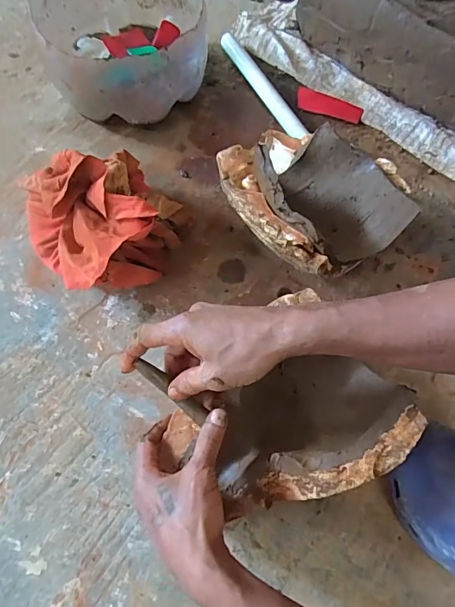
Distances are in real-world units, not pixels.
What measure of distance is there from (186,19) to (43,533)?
2.443 feet

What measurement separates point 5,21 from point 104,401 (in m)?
0.691

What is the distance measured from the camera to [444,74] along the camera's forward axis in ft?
1.917

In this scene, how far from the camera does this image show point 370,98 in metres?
0.677

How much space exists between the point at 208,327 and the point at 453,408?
0.336 meters

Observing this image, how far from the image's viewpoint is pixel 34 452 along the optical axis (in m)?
0.459

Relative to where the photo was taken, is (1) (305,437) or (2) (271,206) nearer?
(1) (305,437)

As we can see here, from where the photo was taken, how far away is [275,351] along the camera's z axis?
330 millimetres

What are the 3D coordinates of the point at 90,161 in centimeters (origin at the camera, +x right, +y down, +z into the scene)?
(-14.1, -14.6, 42.8)

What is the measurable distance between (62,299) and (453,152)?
1.997ft

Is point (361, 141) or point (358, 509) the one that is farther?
point (361, 141)

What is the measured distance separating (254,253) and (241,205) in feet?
0.274

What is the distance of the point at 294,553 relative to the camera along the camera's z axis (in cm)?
42.6

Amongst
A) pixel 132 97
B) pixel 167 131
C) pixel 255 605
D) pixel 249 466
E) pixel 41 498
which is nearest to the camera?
pixel 255 605

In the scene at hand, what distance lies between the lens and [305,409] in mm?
465

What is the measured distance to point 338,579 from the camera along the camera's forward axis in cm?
41.5

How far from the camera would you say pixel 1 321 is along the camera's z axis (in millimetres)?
510

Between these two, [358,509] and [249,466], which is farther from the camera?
[358,509]

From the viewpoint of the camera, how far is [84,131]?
638 millimetres

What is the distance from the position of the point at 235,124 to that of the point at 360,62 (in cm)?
23.0

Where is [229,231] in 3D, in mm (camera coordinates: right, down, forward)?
(4, -101, 579)

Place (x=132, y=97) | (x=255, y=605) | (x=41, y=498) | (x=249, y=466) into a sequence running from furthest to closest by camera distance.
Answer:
(x=132, y=97)
(x=41, y=498)
(x=249, y=466)
(x=255, y=605)

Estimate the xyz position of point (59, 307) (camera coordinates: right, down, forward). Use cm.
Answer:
(-21.2, 0.5, 52.2)
